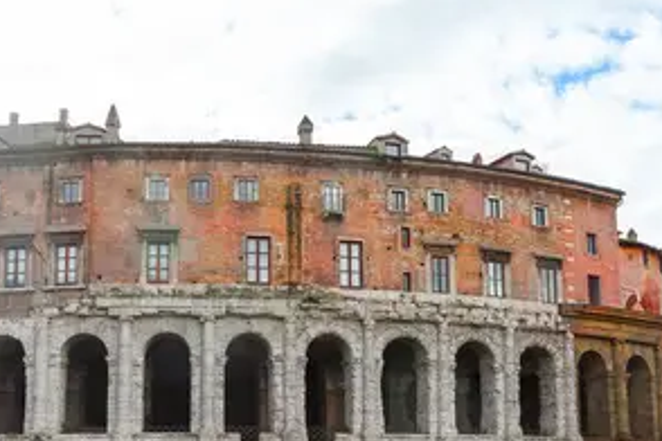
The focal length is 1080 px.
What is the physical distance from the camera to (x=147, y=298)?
119ft

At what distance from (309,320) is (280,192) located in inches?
186

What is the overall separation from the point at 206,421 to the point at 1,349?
816 centimetres

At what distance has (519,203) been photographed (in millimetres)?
42213

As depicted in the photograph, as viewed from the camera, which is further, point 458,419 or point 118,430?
point 458,419

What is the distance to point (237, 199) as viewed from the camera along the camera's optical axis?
38.1 meters

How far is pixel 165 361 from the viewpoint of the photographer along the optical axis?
40.1 meters

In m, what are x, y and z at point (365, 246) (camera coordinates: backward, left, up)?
(-38.93, -1.23, -0.94)

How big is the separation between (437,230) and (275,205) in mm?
6184

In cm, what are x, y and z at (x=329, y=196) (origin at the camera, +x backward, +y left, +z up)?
(-3895, 6, 84)

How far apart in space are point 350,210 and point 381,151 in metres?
2.71

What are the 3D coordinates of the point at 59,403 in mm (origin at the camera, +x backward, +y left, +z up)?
(-35839, 9150, -6181)

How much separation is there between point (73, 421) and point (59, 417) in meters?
2.20

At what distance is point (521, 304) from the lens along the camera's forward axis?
41061 mm

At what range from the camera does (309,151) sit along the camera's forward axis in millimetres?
38960

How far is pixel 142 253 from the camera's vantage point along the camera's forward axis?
37177mm

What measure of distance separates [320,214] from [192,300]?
18.6 ft

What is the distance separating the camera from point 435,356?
3873cm

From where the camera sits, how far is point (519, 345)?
40.7 m
